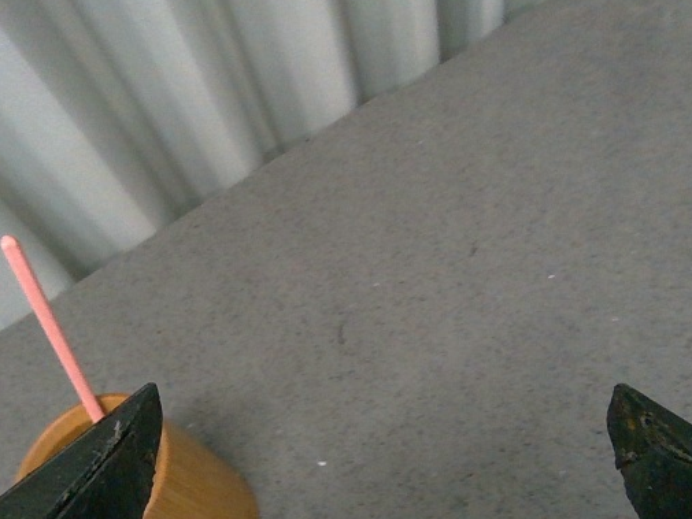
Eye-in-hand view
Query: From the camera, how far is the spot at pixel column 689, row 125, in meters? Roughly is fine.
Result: 0.49 meters
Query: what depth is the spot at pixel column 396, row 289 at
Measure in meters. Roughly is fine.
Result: 0.44 meters
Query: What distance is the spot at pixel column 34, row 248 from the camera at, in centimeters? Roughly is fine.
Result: 50 centimeters
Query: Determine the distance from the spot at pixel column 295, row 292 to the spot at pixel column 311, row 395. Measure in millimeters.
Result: 97 millimeters
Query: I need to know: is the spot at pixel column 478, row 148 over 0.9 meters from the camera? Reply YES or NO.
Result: NO
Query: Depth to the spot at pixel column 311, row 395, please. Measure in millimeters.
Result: 401 millimeters
